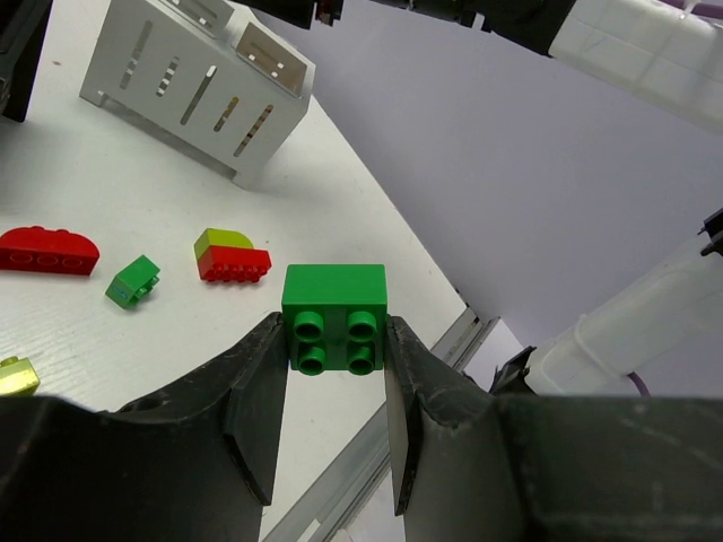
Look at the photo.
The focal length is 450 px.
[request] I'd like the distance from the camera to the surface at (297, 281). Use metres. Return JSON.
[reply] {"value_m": 0.135}
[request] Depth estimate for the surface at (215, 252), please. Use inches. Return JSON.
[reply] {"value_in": 16.2}
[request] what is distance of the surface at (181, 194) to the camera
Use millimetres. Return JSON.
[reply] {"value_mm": 461}
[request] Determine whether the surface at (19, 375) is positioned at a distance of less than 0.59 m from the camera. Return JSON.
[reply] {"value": true}
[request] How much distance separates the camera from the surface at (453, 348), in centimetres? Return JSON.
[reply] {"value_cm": 65.1}
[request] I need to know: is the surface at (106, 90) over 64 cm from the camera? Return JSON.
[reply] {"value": false}
